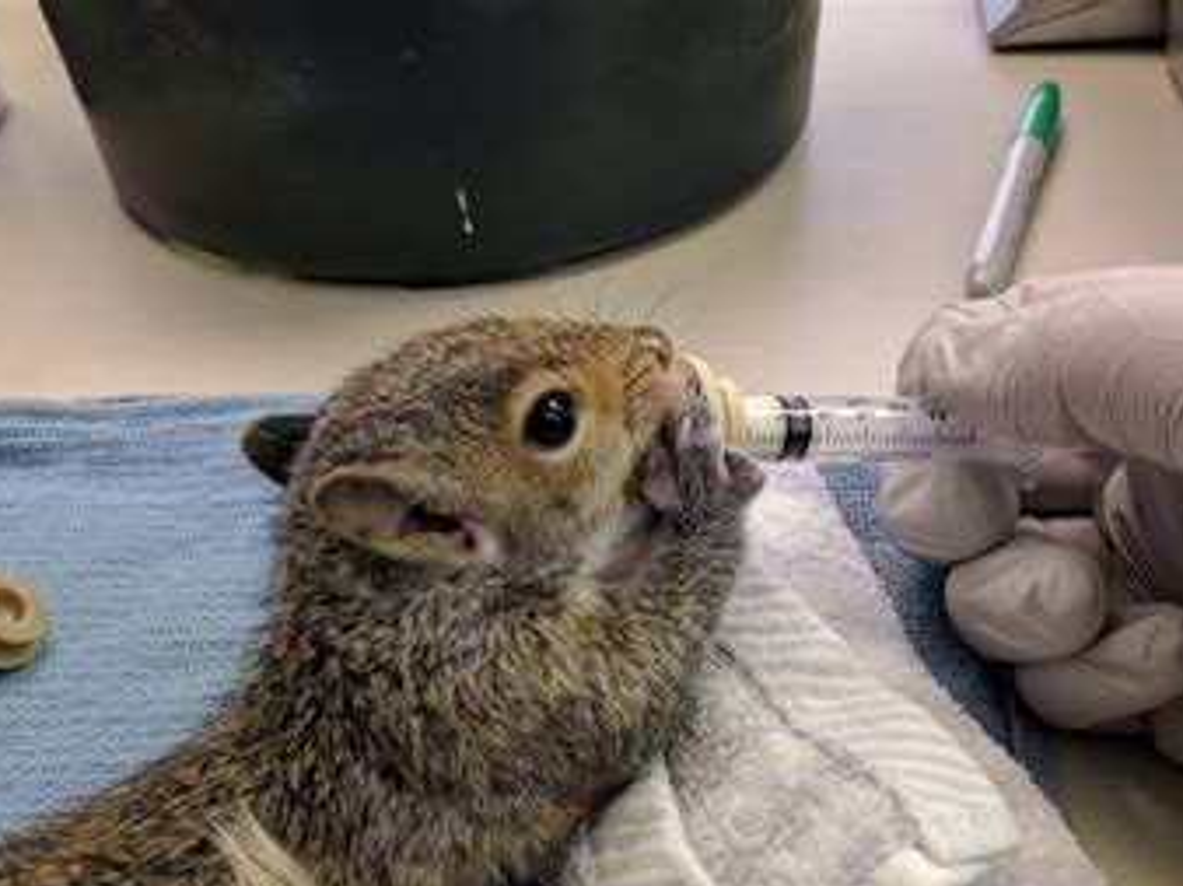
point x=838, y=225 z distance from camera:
44 cm
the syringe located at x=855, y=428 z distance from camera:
33 cm
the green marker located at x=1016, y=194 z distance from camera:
42 cm
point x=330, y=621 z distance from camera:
31 cm
